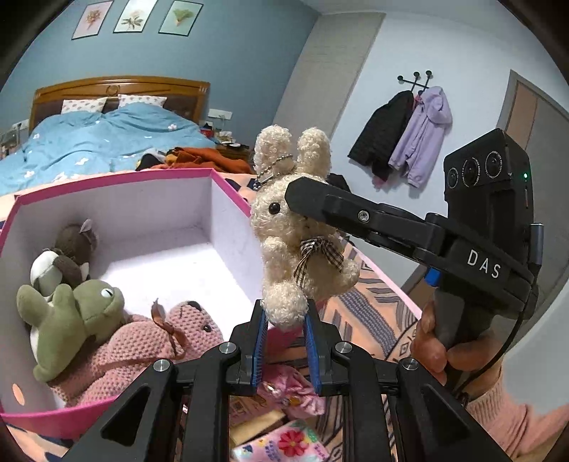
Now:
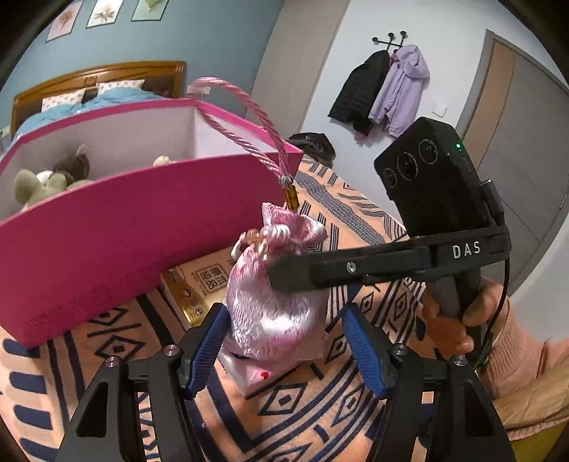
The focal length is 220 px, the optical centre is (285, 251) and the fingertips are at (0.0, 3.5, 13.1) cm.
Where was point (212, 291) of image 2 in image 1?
[236, 425]
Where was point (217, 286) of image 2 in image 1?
[241, 420]
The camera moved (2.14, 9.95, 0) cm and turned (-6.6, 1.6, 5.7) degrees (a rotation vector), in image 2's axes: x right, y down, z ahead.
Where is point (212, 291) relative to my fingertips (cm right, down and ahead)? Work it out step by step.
Same point in image 1: (236, 425)
Lens distortion: too large to triangulate
Depth ≈ 14.7 cm
Right of the camera ≈ -5.2 cm
Down from the camera ≈ 2.8 cm
Offset = (right, down, depth) - fingertips = (-5.2, 2.8, 14.7) - (0.0, 3.5, 13.1) = (-5.2, -0.7, 1.6) cm
Between the fingers? no
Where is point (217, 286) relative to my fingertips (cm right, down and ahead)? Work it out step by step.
Same point in image 1: (241, 420)
Lens distortion: too large to triangulate
Depth ≈ 15.2 cm
Right of the camera ≈ -4.9 cm
Down from the camera ≈ 2.6 cm
Offset = (right, down, depth) - fingertips = (-4.9, 2.6, 15.2) - (0.0, 3.5, 13.1) = (-4.9, -0.9, 2.1) cm
Between the fingers? no
